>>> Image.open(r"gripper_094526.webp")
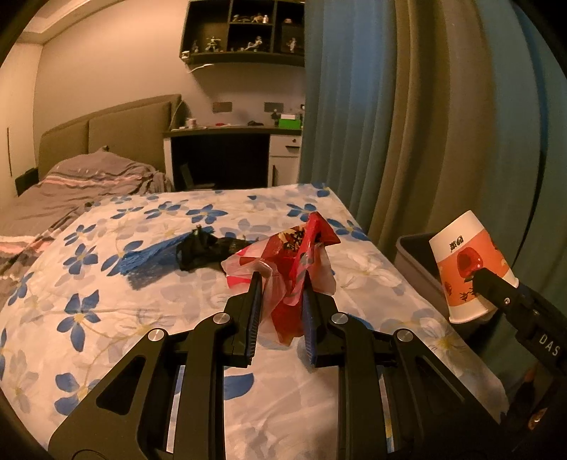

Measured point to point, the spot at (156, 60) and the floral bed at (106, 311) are 83.9 in apart.
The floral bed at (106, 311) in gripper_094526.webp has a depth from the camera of 8.3 in.
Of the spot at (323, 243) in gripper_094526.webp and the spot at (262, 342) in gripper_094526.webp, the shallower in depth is the spot at (323, 243) in gripper_094526.webp.
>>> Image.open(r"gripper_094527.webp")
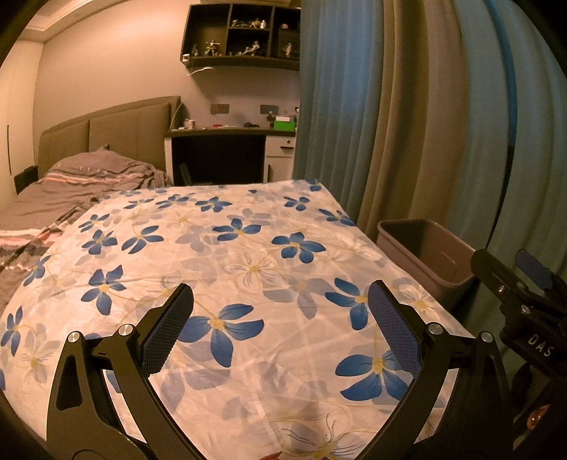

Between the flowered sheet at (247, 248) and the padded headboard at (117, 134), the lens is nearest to the flowered sheet.
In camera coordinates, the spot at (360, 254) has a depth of 15.9 in.
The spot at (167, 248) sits 14.6 in from the camera.
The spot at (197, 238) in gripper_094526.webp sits 11.9 in from the camera.
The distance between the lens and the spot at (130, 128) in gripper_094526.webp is 52.3 in.
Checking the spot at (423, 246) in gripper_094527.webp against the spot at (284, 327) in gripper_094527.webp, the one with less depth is the spot at (284, 327) in gripper_094527.webp.
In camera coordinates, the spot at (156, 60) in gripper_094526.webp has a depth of 50.0 in.
